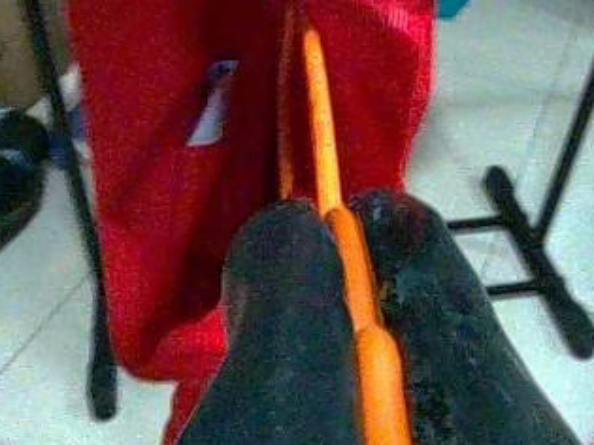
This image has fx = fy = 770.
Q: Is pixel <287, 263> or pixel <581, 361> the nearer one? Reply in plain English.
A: Pixel <287, 263>.
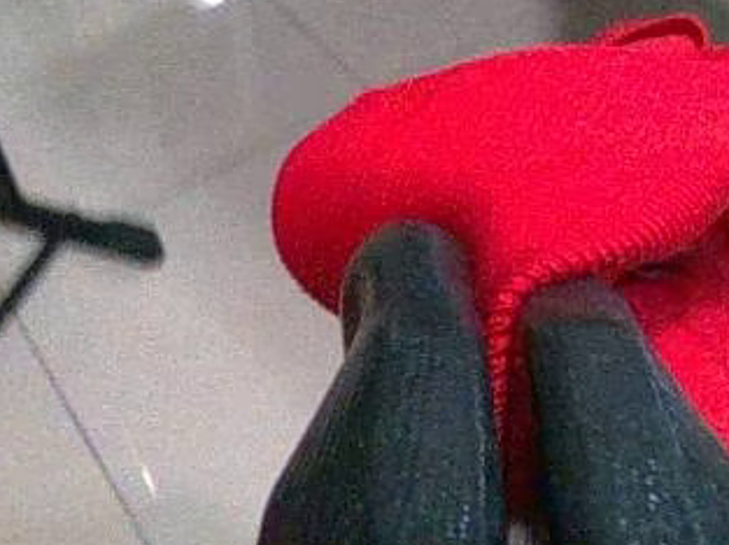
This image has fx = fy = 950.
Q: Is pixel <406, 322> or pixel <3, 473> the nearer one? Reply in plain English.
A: Pixel <406, 322>.
